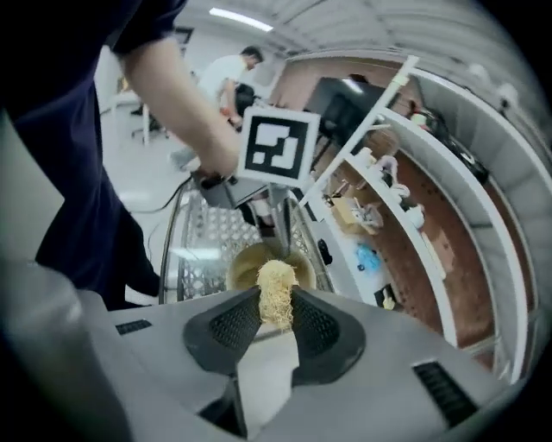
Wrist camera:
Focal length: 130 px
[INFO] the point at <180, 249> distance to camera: 13.0 inches
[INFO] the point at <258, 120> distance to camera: 3.7 inches
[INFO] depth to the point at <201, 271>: 13.1 inches
